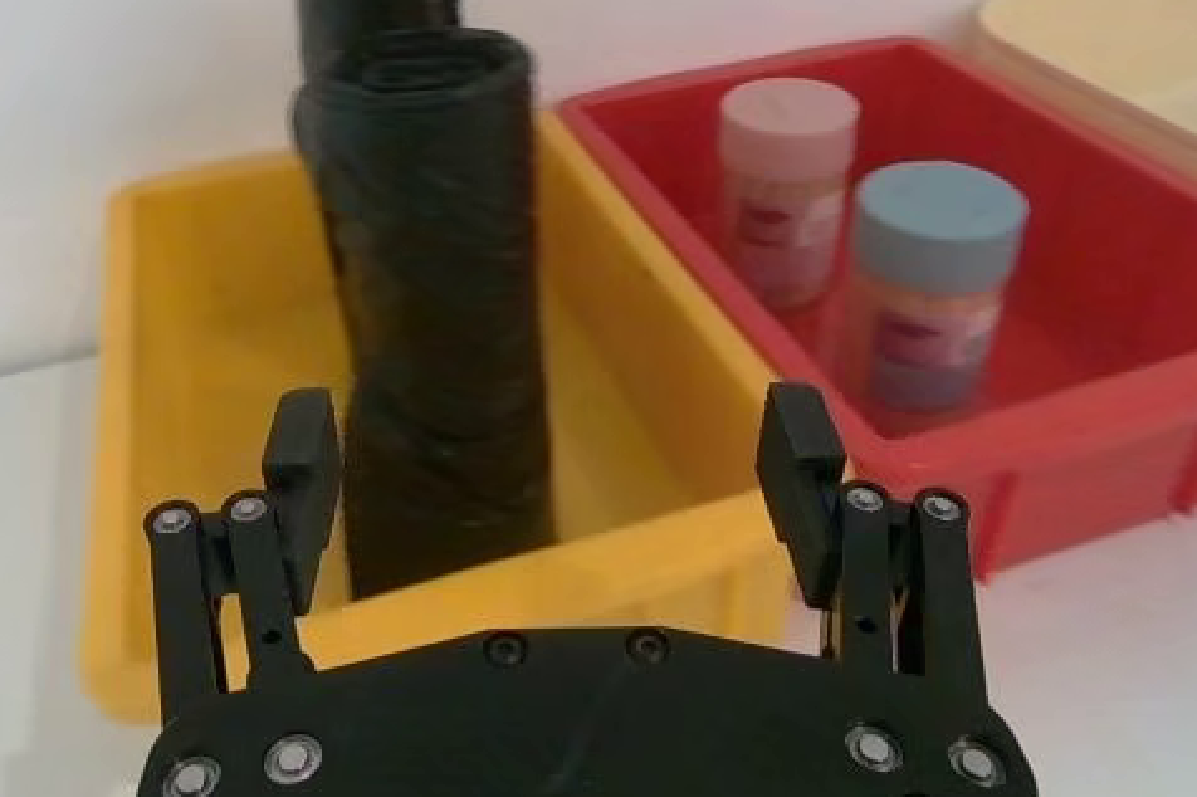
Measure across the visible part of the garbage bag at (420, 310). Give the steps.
True span ≈ 4.7 cm
Endpoints: (346, 314), (537, 305)
Span in pixels = sqrt((537 - 346)^2 + (314 - 305)^2) = 191 px
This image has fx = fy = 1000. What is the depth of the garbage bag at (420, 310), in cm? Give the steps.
Distance from the camera = focal length * true span / span in pixels = 1000 * 4.7 / 191 = 24.6 cm
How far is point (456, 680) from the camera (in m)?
0.11
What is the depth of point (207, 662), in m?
0.13
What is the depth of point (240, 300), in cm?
40.9
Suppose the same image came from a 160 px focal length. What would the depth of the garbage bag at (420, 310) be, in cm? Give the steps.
Distance from the camera = focal length * true span / span in pixels = 160 * 4.7 / 191 = 3.9 cm
